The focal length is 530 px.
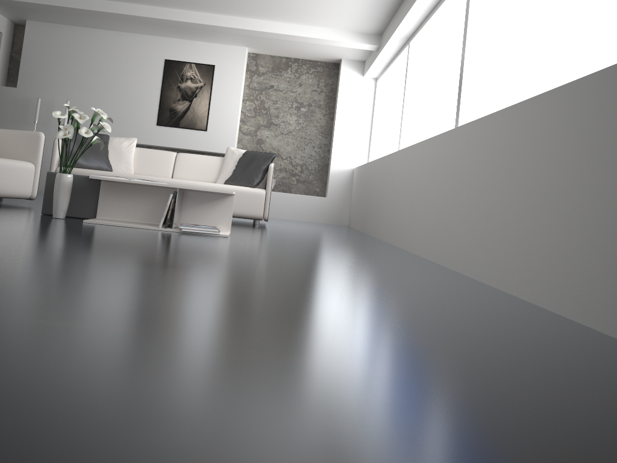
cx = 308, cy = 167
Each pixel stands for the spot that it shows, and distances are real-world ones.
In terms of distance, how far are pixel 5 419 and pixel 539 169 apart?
2.06m

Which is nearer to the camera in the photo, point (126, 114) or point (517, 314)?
point (517, 314)

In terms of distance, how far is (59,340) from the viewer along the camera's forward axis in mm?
994

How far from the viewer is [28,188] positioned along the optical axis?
182 inches

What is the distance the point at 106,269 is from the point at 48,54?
7.07 m

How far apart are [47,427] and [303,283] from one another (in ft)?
4.56

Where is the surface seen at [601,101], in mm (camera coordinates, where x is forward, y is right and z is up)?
(1812, 999, 226)

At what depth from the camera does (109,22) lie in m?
7.50

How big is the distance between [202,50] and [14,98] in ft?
9.24

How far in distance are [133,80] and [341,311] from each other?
7.07m

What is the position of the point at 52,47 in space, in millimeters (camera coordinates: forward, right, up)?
(7831, -3784, 1768)

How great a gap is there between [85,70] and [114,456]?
8053 mm

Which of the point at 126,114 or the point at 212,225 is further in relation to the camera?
the point at 126,114

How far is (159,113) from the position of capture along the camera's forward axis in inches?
309

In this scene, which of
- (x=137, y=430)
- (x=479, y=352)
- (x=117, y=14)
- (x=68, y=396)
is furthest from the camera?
(x=117, y=14)

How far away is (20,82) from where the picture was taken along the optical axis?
25.5 feet

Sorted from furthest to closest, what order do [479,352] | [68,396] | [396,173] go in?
[396,173] → [479,352] → [68,396]

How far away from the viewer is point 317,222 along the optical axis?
25.9 ft

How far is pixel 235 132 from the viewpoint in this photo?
7.90 m

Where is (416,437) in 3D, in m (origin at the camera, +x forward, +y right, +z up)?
(0.74, 0.15, -0.37)

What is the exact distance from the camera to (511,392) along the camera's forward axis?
3.21 feet

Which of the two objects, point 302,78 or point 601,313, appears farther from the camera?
point 302,78

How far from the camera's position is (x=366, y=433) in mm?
734
